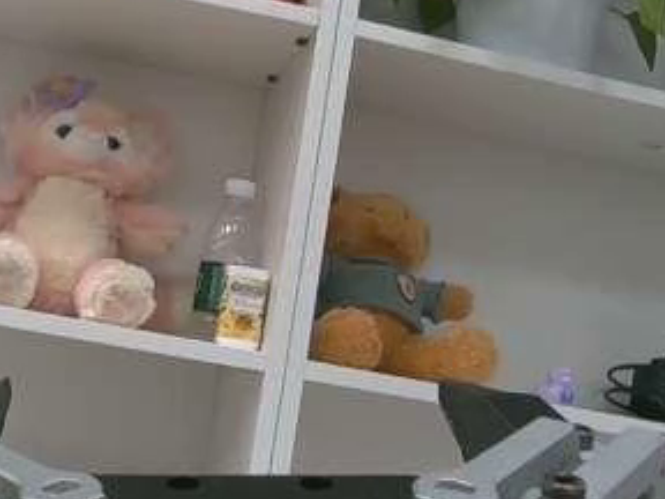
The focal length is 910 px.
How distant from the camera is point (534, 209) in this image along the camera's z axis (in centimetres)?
122.4

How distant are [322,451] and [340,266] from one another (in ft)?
0.788

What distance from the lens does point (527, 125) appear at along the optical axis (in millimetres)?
1141

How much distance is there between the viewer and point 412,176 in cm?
117.8

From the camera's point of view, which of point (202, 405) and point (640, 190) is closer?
point (202, 405)

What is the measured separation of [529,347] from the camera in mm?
1203

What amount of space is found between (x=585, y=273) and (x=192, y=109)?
54.9 cm

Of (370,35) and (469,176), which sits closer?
(370,35)

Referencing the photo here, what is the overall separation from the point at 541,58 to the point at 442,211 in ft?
0.844

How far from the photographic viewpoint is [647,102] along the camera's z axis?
3.311 ft

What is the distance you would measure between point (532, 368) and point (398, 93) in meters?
0.390

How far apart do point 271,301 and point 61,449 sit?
1.093ft

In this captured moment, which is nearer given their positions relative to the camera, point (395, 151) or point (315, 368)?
point (315, 368)

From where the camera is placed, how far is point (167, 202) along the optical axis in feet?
3.541

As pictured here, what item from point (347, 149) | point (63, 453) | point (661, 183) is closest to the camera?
point (63, 453)

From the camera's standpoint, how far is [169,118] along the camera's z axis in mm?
1089

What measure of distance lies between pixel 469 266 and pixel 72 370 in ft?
1.678

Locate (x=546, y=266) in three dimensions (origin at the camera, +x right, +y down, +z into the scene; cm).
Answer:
(26.8, 2.0, 122.0)

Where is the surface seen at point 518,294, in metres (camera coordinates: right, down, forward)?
(0.231, 0.055, 1.206)

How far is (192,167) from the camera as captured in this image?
109.3 centimetres

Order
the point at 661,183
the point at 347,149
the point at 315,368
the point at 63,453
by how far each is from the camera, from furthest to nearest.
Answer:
the point at 661,183
the point at 347,149
the point at 63,453
the point at 315,368

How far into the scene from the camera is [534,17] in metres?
0.996

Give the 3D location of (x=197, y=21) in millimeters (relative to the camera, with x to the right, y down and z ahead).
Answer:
(-139, -237, 920)
